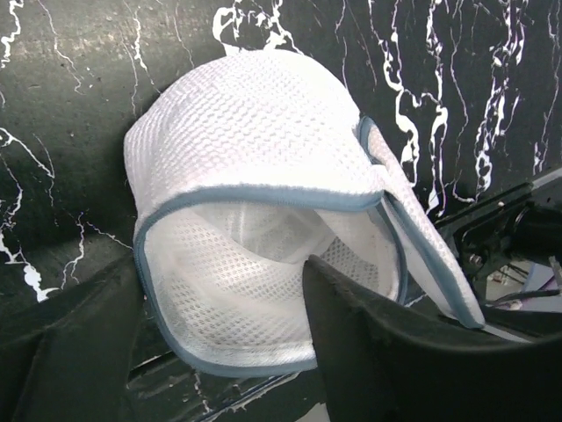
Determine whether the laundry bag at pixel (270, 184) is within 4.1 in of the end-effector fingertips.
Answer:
Yes
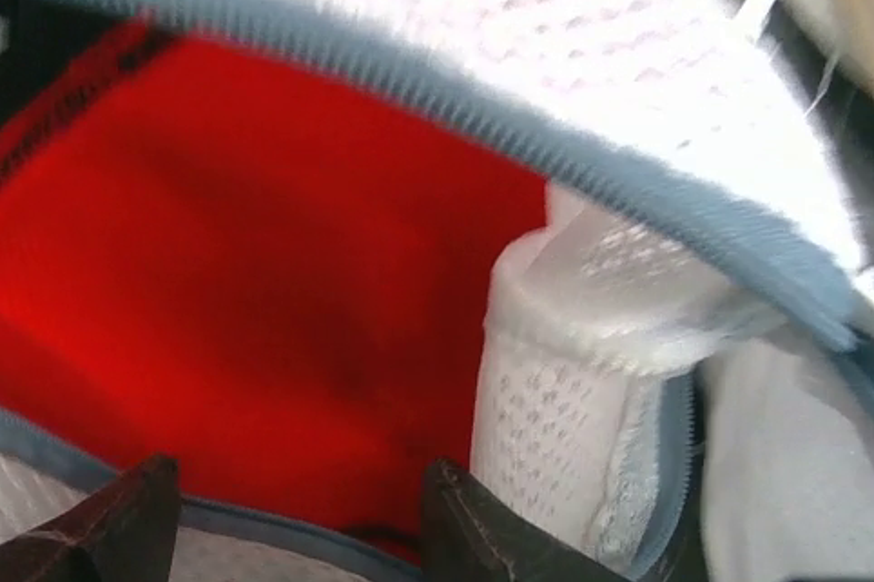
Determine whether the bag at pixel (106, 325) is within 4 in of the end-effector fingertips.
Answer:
Yes
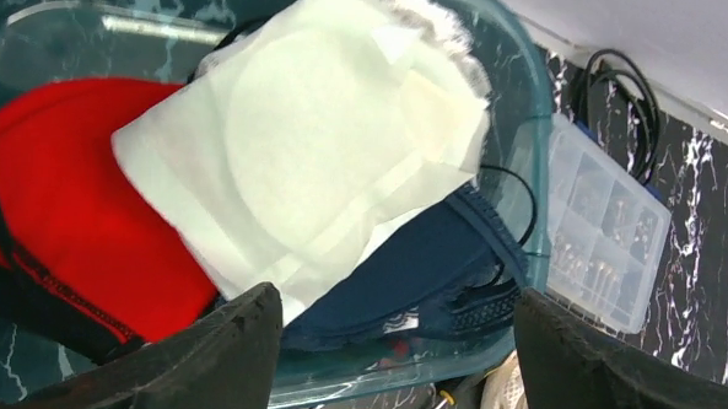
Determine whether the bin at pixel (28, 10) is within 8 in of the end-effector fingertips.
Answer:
No
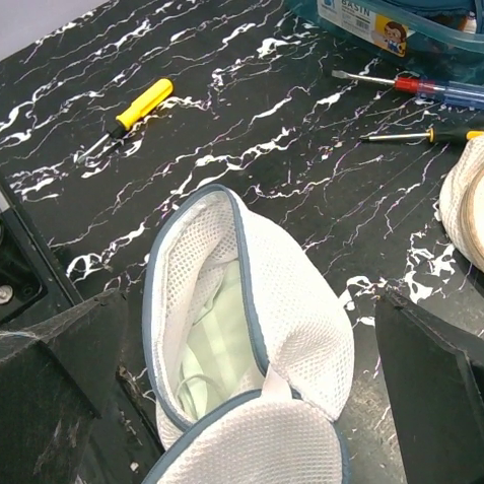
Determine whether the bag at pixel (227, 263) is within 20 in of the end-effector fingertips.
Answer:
Yes
